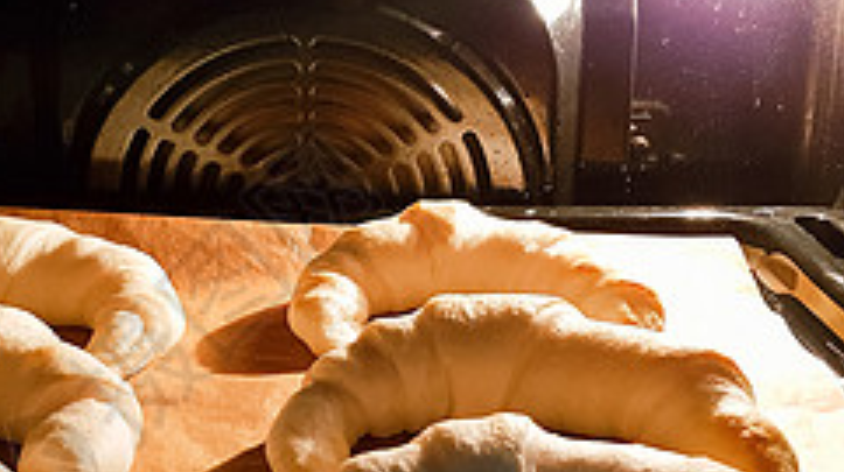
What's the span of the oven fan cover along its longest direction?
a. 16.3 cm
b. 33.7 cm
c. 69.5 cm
a
